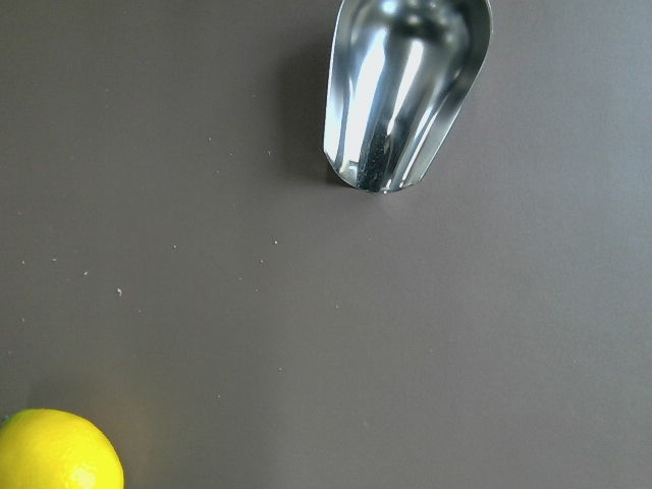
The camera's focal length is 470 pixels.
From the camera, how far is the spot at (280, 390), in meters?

~0.326 meters

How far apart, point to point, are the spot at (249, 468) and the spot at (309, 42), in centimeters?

~30.3 centimeters

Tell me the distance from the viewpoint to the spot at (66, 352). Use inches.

~13.0 inches

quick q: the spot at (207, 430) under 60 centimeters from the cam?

Yes

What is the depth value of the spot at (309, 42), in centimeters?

~34.0 centimeters

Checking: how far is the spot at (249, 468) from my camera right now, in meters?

~0.324 meters

